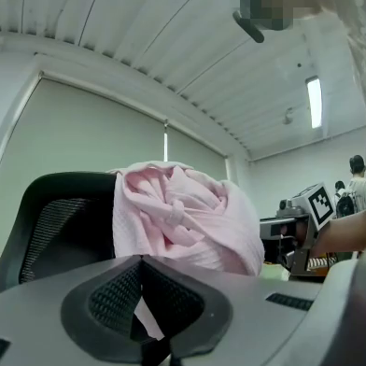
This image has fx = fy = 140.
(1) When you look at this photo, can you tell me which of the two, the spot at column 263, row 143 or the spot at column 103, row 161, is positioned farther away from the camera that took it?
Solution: The spot at column 263, row 143 is the farther one.
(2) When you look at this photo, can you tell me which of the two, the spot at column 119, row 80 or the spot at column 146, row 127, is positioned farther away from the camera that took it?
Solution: The spot at column 146, row 127 is the farther one.
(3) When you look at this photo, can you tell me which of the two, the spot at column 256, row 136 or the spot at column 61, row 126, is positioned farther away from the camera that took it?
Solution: The spot at column 256, row 136 is the farther one.
